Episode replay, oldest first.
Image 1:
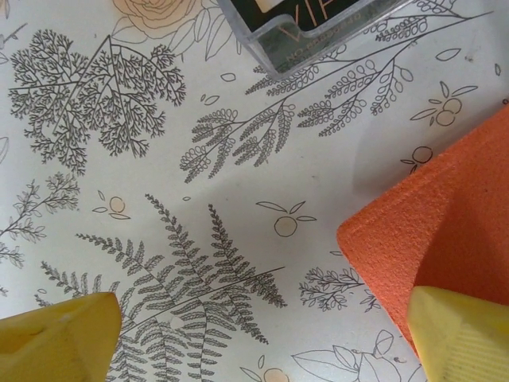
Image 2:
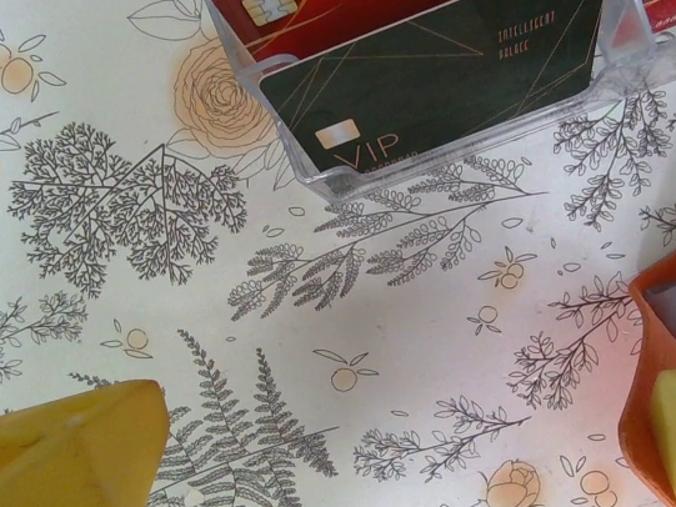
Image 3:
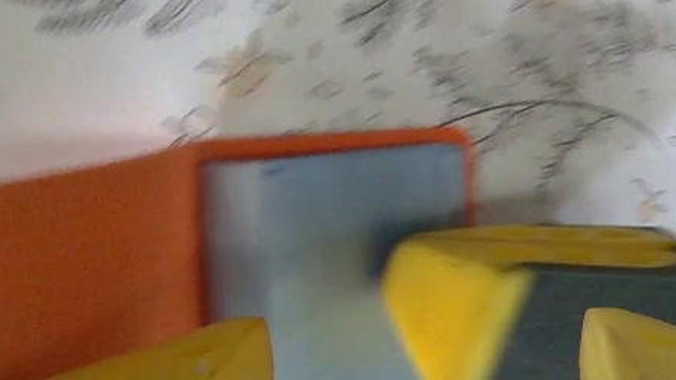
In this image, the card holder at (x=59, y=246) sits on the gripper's left.
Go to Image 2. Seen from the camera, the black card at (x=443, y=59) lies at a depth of 11.9 cm.
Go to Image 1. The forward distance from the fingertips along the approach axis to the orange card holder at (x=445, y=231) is 0.9 cm.
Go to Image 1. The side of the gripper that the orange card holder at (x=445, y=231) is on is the right.
